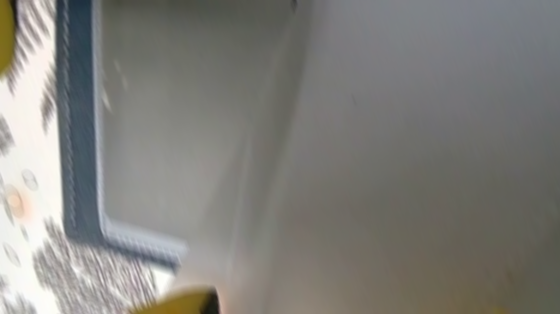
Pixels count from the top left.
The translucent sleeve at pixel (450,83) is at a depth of 2.7in.
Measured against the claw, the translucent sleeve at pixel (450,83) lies right.
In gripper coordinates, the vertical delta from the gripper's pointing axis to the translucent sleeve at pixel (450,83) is 1.9in up.
